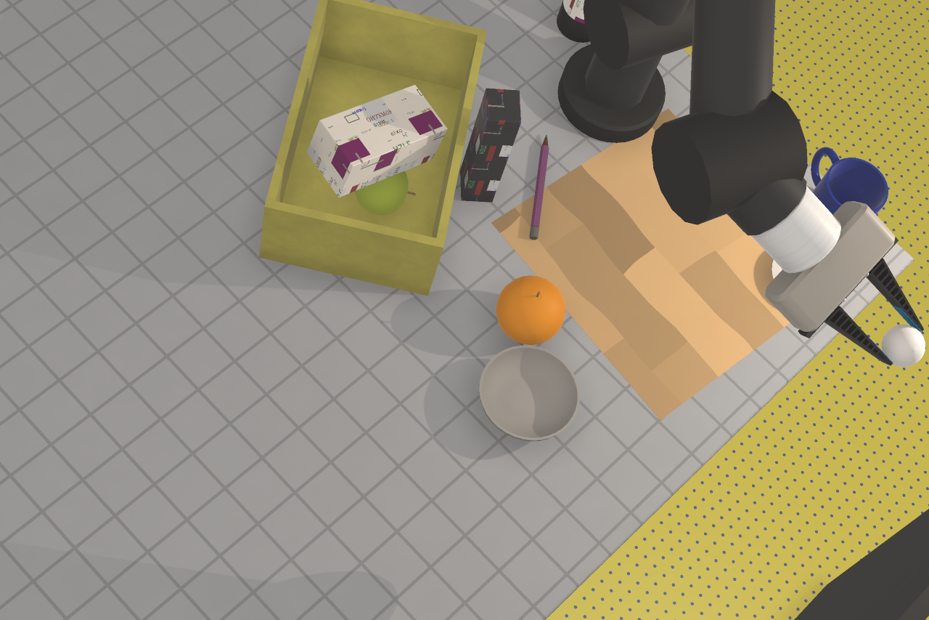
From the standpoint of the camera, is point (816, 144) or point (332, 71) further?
point (816, 144)

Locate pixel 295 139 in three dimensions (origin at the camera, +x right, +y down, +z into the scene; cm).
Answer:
(-19.7, -19.9, 182.5)

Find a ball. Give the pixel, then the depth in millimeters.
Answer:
[903, 345], 1560 millimeters

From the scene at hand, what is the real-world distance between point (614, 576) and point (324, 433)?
100.1cm

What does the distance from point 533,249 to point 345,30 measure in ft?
1.139

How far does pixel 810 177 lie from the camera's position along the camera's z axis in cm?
198.2

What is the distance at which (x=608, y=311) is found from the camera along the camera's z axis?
185.0 cm

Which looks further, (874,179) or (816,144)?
(816,144)

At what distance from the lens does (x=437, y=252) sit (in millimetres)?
1725

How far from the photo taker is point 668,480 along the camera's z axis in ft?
5.804

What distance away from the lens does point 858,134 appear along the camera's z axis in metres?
3.066

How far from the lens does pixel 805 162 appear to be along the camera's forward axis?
1.474 m

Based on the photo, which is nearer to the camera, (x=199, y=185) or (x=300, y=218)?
(x=300, y=218)

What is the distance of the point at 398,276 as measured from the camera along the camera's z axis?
1.789 metres

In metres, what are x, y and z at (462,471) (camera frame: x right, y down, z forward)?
(-0.002, 0.179, 1.733)

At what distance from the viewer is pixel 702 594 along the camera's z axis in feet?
8.534

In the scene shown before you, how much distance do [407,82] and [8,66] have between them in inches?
18.85

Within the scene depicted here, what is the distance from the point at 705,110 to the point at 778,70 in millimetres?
1704
